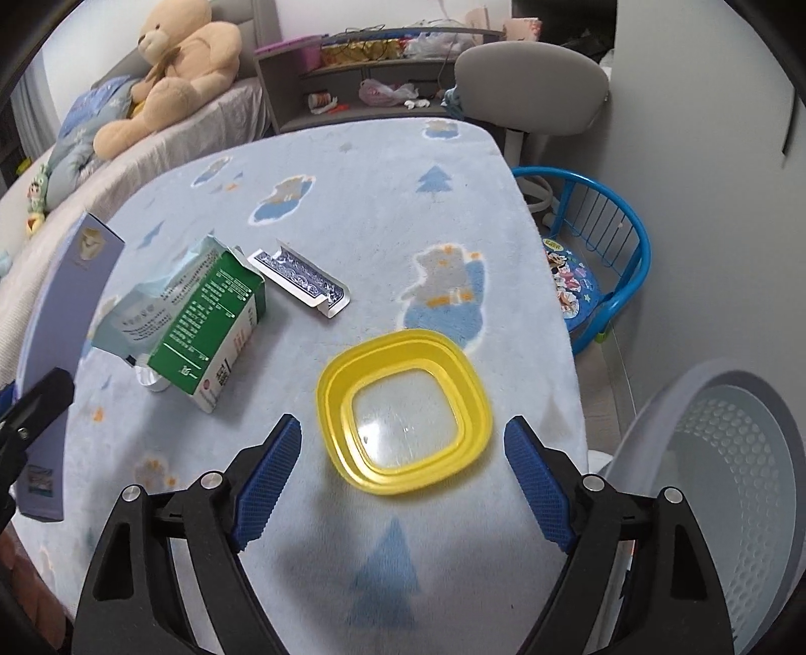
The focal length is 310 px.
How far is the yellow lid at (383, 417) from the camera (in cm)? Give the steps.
Real size ≈ 7.2 cm
Endpoints: (324, 440), (481, 382)
Size in the image = √((481 - 324)² + (440 - 382)²) = 167 px
Depth = focal length × real size / size in the image = 310 × 7.2 / 167 = 13.4 cm
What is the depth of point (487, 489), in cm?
12.2
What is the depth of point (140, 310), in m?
0.12
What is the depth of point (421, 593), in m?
0.10
